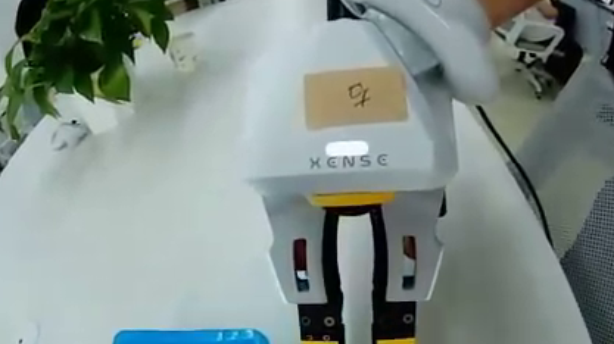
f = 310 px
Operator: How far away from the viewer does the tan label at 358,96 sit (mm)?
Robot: 74 millimeters
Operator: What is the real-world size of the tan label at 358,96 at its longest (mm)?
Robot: 25 millimeters
